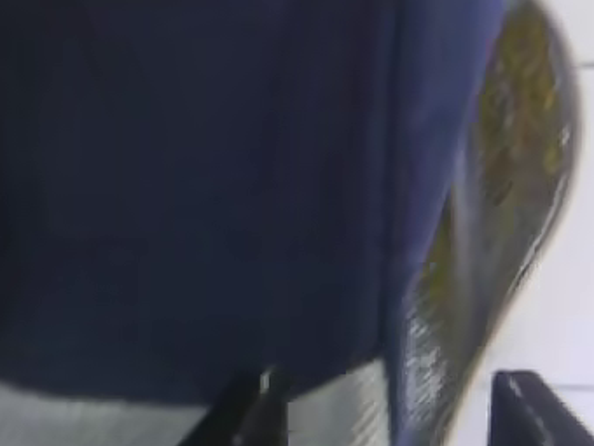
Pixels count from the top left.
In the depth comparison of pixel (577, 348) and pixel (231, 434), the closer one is pixel (231, 434).
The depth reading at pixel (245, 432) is 4 inches.
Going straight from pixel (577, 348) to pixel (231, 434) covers 26 inches.
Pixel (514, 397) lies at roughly 4 inches from the camera.
